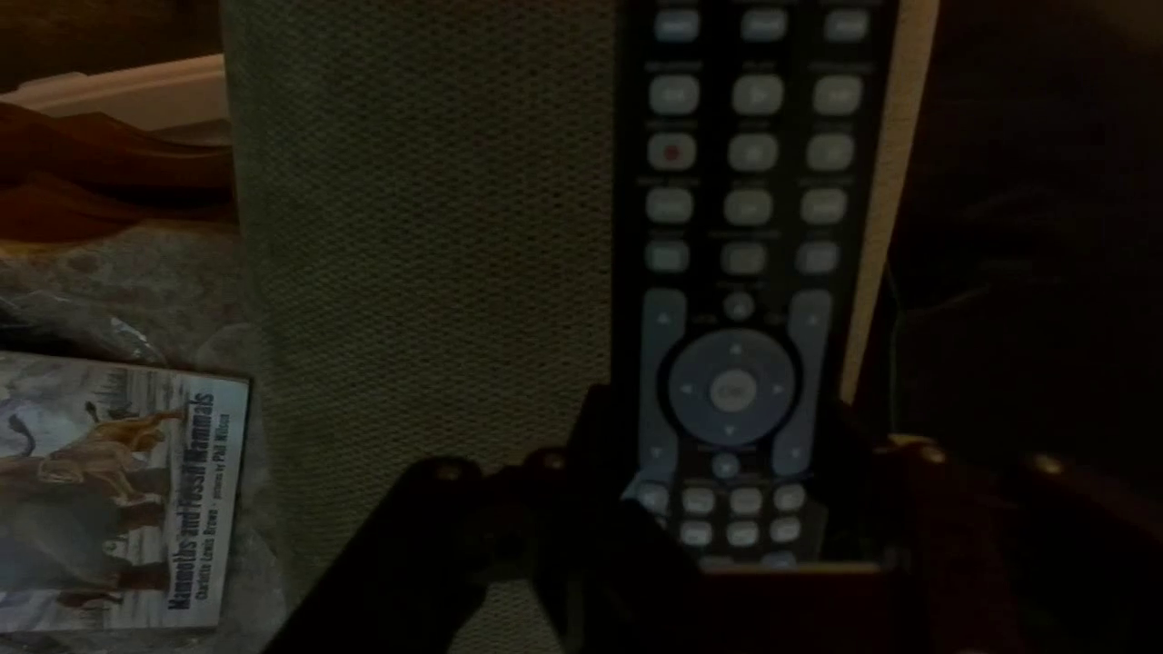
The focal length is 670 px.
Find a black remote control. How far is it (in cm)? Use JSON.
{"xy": [752, 78], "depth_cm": 12.2}
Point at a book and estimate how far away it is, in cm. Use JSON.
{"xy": [119, 432], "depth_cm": 32.9}
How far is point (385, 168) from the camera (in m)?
0.194
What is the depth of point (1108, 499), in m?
0.109
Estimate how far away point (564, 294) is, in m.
0.204
